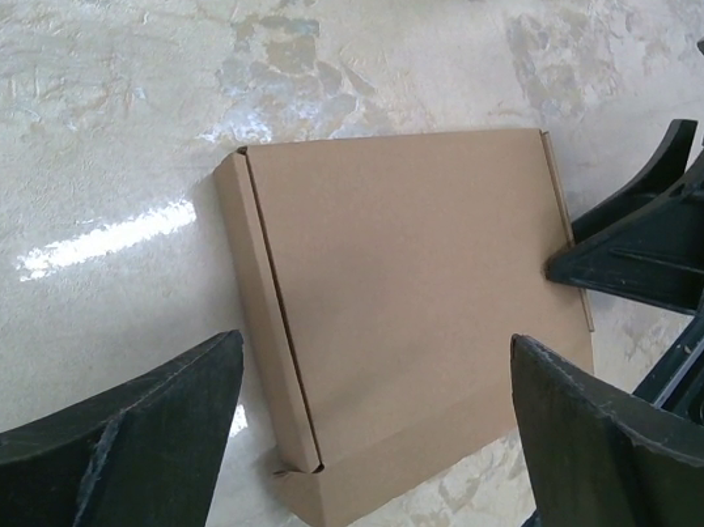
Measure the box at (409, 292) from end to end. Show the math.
Real size ~ 15.8 cm
Endpoints: (379, 137), (444, 468)
Size in pixels = sqrt((444 - 379)**2 + (468 - 137)**2) = 337 px
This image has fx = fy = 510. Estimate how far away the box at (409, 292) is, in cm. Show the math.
Depth = focal length * real size / size in pixels = 510 * 15.8 / 337 = 23.9 cm
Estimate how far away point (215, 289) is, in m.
0.22
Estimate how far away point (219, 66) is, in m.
0.23
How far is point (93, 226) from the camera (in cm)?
19.3
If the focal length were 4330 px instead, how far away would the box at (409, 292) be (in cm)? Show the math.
Depth = focal length * real size / size in pixels = 4330 * 15.8 / 337 = 203.0 cm
